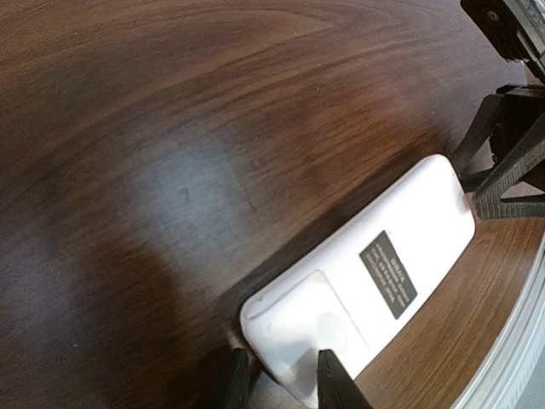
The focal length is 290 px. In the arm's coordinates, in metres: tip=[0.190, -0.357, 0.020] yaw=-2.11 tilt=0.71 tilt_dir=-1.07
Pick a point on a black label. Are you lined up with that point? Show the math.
Black label: at (381, 260)
Where the gripper would land if it went straight down: (282, 361)
Gap right in the picture ≈ 0.041 m
Gap up in the picture ≈ 0.036 m
Picture right, in the arm's axes = (cos(yaw), sin(yaw)) = (cos(-2.11), sin(-2.11)) = (-0.513, -0.858)
Picture up, in the arm's axes = (-sin(yaw), cos(yaw)) = (0.858, -0.513)
Move = gap right × picture right + gap up × picture up = 0.041 × (-0.513, -0.858) + 0.036 × (0.858, -0.513) = (0.010, -0.054) m
Goal = tip + move = (0.190, -0.357) + (0.010, -0.054) = (0.200, -0.411) m
Distance to move = √(0.010² + (-0.054)²) = 0.055 m
Lined up (within 0.02 m)? 0.055 ≥ 0.02, so no
